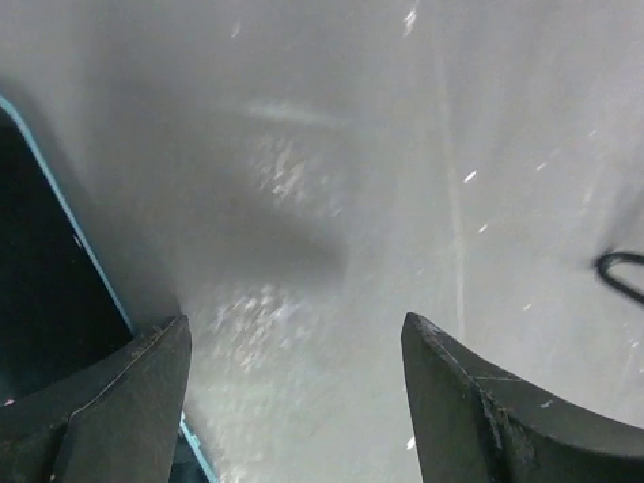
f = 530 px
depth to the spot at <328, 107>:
14 centimetres.
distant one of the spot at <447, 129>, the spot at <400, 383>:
The spot at <400, 383>.
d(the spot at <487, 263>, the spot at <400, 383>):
5 centimetres.
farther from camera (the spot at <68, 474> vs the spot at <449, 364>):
The spot at <449, 364>.
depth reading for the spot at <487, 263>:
19 centimetres.
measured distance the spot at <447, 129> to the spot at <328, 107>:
4 centimetres.
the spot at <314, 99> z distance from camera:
14 centimetres.
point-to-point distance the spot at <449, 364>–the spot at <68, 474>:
7 centimetres.
